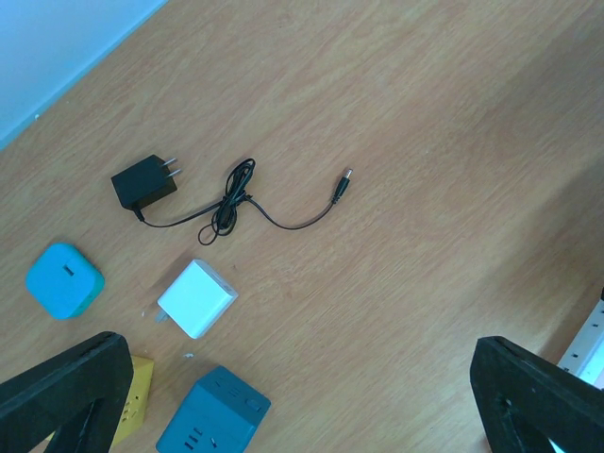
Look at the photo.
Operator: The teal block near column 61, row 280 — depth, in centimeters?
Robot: Close to 35.3cm.
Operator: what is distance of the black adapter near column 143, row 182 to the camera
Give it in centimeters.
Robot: Depth: 34.7cm.
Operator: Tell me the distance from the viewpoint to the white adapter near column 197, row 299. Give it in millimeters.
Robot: About 321mm.
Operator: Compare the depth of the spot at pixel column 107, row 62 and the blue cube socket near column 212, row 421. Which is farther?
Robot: The spot at pixel column 107, row 62, I'd say.
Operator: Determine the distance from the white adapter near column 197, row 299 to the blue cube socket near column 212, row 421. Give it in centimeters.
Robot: Around 9.7cm, point to point.
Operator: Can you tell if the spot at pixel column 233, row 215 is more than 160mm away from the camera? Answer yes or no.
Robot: Yes.
